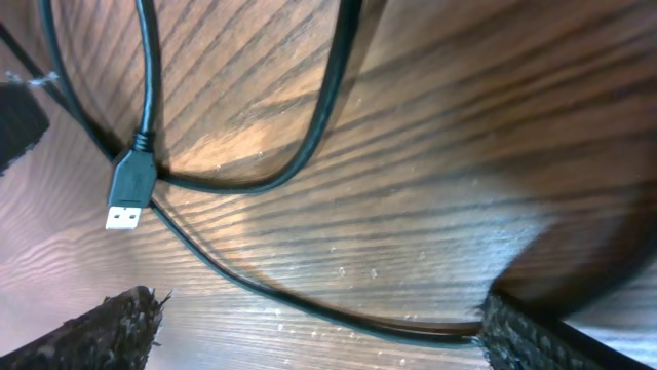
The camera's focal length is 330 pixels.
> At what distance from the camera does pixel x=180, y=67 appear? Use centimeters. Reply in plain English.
Seen from the camera, pixel x=180, y=67 lies at a depth of 11.4 cm.
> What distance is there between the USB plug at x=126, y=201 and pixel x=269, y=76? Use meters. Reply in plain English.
As the crow flies, the USB plug at x=126, y=201 to pixel x=269, y=76 is 0.090 m.
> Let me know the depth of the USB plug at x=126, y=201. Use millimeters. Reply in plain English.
Relative to the camera, the USB plug at x=126, y=201 sits at a depth of 142 mm.
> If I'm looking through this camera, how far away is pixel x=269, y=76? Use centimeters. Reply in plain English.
The z-distance from the camera to pixel x=269, y=76 is 9.8 cm.
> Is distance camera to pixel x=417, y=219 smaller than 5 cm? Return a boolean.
False
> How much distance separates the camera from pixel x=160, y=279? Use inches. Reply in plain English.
The range from the camera to pixel x=160, y=279 is 8.0 in.
